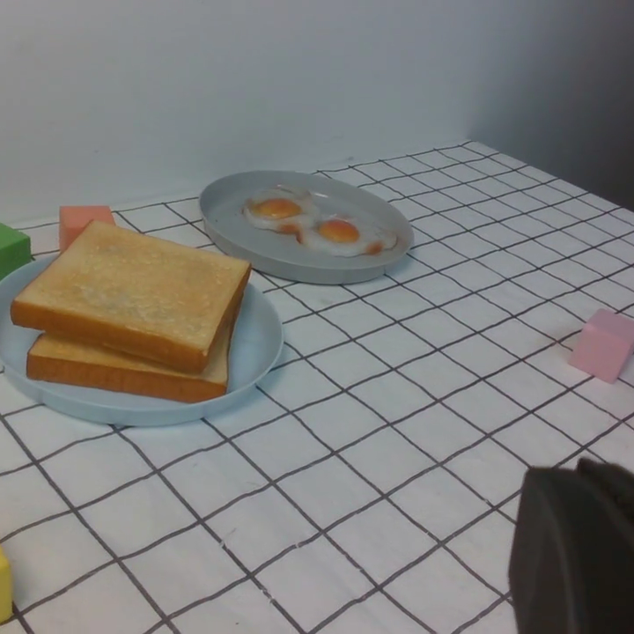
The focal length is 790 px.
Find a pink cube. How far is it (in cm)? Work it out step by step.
Location: (609, 335)
Endpoints: (591, 374), (620, 315)
Size in the image = sqrt((620 - 591)**2 + (374 - 315)**2) = 66 px
Physical size ~ 4.7 cm
Depth = focal length * physical size / size in the image = 790 * 4.7 / 66 = 56.3 cm
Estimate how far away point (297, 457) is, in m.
0.45
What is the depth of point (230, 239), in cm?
63.3
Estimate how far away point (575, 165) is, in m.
1.23
